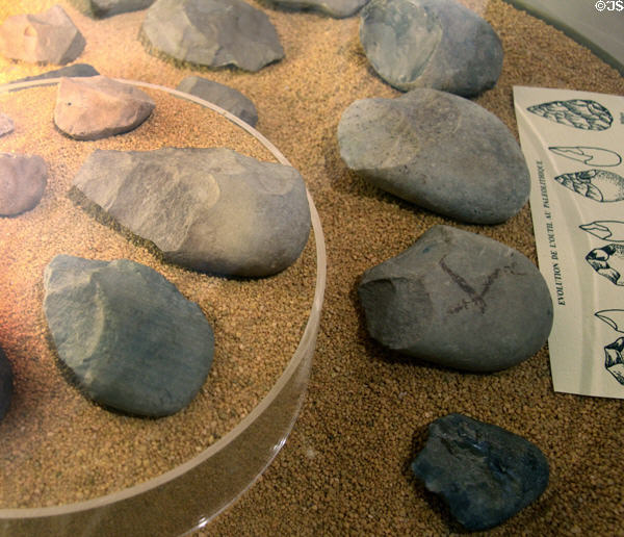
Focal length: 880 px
Query: is the oval river pebble at pixel <458, 301> over 5 in wide
[1] No
[2] Yes
Result: [1] No
Query: Is the chipped flint stone at pixel <205, 206> small enough across to fit a 5 in opening?
[1] No
[2] Yes
Result: [2] Yes
Query: What's the end-to-end length of the chipped flint stone at pixel <205, 206>?
[1] 2.4 in
[2] 5.6 in
[3] 3.7 in
Result: [2] 5.6 in
Query: How long do you think the oval river pebble at pixel <458, 301> is?
[1] 1.1 in
[2] 10.6 in
[3] 4.9 in
[4] 2.3 in
Result: [3] 4.9 in
